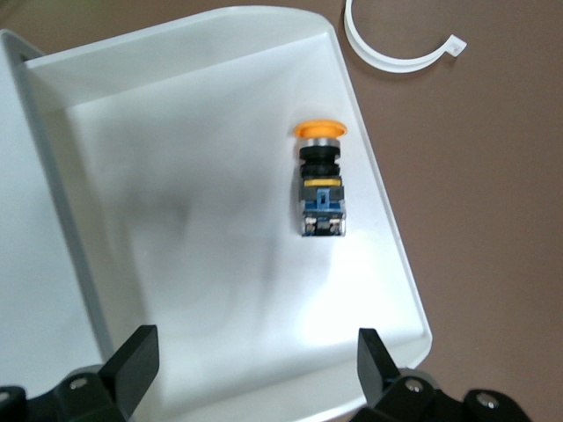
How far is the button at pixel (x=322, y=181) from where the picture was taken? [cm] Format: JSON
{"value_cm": 22.5}
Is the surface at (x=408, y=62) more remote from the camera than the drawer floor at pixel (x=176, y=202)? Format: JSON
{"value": true}
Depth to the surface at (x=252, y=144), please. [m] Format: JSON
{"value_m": 0.259}
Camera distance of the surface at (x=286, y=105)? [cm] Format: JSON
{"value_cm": 26.1}
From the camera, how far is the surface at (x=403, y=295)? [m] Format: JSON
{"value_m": 0.254}
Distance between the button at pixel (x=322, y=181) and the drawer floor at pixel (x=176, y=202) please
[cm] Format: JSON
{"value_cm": 11.1}
